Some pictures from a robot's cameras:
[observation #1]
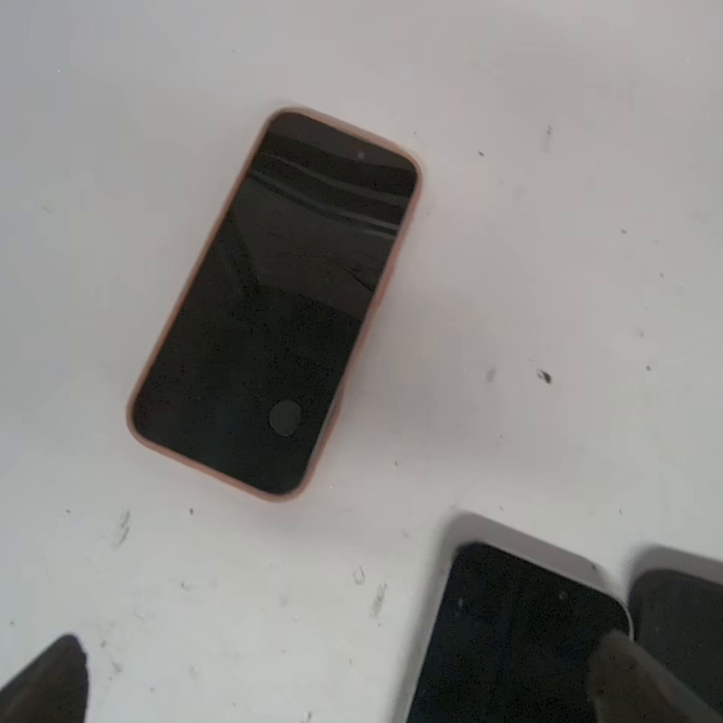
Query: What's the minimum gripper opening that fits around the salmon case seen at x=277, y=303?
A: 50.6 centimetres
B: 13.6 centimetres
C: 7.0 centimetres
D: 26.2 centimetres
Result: C
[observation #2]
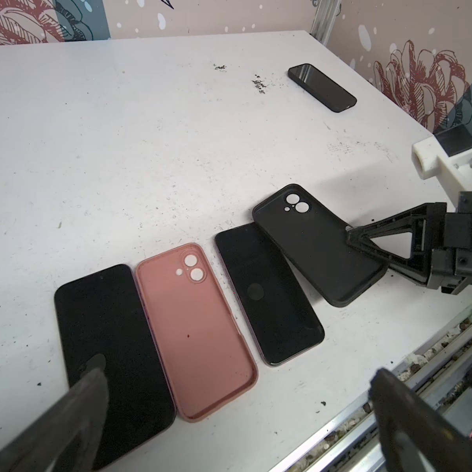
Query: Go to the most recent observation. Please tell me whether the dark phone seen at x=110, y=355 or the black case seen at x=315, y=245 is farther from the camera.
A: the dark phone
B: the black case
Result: B
